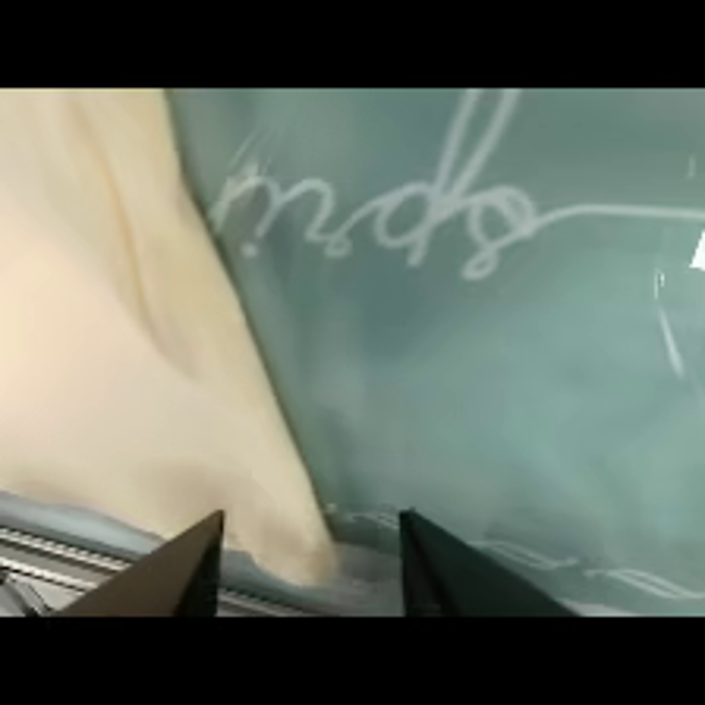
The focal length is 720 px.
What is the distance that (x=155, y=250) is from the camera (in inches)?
6.67

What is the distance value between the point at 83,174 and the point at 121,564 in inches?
8.00

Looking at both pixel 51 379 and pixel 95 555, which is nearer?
pixel 51 379

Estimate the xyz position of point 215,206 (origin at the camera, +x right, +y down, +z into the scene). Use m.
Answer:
(-0.019, -0.040, 0.154)

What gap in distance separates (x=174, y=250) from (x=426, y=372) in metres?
0.07

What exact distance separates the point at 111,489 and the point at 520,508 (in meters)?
0.15

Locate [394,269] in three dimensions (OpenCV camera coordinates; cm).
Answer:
(1.8, -2.6, 15.0)

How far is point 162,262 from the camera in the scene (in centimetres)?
17.2

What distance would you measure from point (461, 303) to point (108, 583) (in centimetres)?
9.2

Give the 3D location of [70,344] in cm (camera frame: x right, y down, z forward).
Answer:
(-6.8, -1.4, 20.9)

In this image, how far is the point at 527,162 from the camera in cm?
12.3

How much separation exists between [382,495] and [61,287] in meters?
0.11

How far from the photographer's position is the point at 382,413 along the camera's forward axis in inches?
7.34

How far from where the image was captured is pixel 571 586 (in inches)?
8.65

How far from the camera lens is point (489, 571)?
15.3 centimetres

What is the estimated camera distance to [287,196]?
5.72 inches

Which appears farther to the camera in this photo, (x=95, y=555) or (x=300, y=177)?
(x=95, y=555)

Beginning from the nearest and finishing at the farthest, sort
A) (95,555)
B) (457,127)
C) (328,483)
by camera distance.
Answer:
(457,127) < (328,483) < (95,555)

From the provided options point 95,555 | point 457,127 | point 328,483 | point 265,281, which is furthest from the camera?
point 95,555

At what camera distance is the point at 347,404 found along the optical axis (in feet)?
0.62

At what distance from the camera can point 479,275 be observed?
0.14 meters

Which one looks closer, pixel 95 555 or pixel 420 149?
pixel 420 149
